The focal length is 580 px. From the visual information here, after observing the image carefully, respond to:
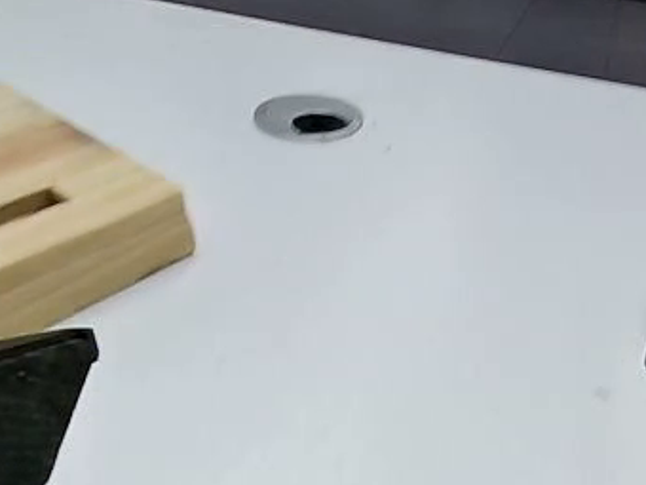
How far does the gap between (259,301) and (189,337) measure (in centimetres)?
2.7

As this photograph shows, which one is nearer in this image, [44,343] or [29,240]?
[44,343]

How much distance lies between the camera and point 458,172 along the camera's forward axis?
0.275 meters

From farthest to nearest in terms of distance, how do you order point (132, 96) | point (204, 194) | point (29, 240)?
point (132, 96), point (204, 194), point (29, 240)

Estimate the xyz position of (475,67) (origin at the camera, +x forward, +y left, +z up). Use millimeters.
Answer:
(384, -101, 113)

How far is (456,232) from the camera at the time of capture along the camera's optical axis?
0.234 meters

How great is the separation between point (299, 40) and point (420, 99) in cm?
11.8

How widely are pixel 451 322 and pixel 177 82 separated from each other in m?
0.239

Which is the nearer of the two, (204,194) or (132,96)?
(204,194)

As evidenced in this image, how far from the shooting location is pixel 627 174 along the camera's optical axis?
0.275 meters

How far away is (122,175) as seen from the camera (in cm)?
21.8

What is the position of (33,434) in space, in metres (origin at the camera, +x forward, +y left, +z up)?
(0.082, 0.040, -0.027)

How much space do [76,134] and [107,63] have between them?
0.493 ft

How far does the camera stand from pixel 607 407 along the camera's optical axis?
0.162 meters

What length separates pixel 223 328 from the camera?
190mm

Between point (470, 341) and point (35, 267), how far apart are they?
0.136 metres

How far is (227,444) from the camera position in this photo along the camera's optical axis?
0.501ft

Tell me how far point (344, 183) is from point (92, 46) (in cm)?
22.7

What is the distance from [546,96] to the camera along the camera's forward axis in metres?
0.350

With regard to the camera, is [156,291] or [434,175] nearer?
[156,291]

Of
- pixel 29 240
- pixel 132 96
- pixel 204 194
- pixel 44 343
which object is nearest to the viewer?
pixel 44 343

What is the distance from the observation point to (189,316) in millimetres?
194

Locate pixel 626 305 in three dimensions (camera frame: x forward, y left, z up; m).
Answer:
(0.199, -0.110, -0.022)
